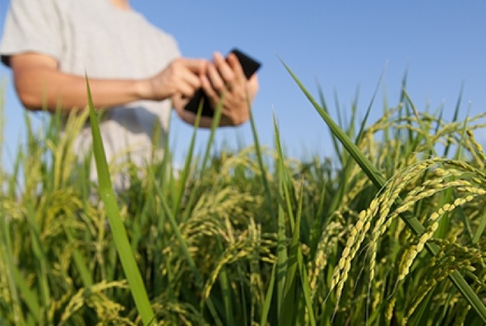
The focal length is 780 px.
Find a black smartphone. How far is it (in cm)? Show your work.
Position in the image: (201, 95)
Opposite edges: (191, 111), (252, 57)
Size in pixels = sqrt((252 - 191)^2 + (111 - 57)^2) = 81 px
Physical size ≈ 14.0 cm
Depth = focal length * physical size / size in pixels = 780 * 14.0 / 81 = 134.8 cm
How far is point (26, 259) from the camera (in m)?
1.044
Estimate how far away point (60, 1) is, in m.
1.504
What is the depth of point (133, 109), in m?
1.549
